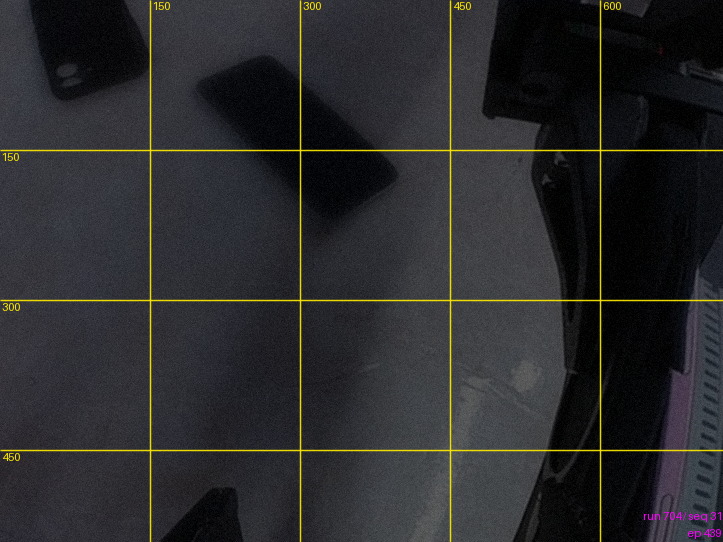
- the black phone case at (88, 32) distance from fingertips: 390 mm
